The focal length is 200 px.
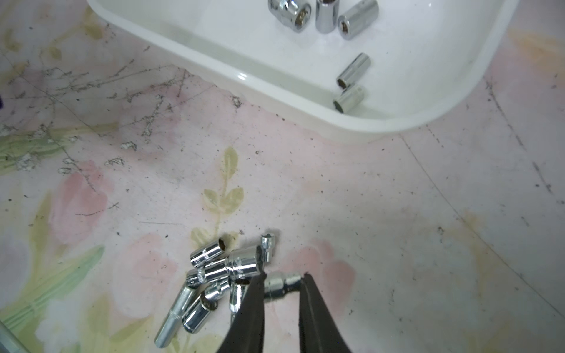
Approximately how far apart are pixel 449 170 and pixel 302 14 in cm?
16.0

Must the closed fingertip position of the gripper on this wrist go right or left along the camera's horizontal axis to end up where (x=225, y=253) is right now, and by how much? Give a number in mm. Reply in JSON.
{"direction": "left", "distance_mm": 44}

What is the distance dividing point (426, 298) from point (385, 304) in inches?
1.07

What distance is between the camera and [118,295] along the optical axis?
6.62 inches

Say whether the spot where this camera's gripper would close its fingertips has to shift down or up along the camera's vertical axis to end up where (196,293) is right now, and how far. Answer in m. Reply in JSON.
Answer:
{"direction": "down", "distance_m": 0.037}

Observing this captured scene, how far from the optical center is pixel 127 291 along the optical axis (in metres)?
0.17

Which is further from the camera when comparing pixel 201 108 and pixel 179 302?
pixel 201 108

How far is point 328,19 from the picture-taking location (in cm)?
16.0

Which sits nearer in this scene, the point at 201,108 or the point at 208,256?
the point at 208,256

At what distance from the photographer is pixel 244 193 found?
16.3cm

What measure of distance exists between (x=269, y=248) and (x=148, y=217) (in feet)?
0.37

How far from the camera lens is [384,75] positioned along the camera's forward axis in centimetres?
15.4

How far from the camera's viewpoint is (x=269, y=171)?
0.534 feet

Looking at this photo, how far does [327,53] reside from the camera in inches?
6.52

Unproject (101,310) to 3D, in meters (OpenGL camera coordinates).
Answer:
(-0.152, -0.109, -0.169)

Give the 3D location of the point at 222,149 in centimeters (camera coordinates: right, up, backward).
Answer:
(-4.9, 1.9, -17.2)

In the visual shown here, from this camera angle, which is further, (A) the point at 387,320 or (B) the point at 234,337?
(A) the point at 387,320

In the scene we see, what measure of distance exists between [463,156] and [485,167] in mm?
16

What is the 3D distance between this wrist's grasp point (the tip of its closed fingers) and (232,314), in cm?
7.9

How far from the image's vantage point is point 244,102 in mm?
175

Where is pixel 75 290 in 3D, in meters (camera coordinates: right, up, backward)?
(-0.181, -0.096, -0.175)

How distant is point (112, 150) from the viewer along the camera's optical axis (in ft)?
0.62

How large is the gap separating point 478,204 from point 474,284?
0.161ft

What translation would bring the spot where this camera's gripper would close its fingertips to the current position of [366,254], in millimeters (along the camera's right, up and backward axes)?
(62, -4, -48)

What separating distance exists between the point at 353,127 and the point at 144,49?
22.6 centimetres
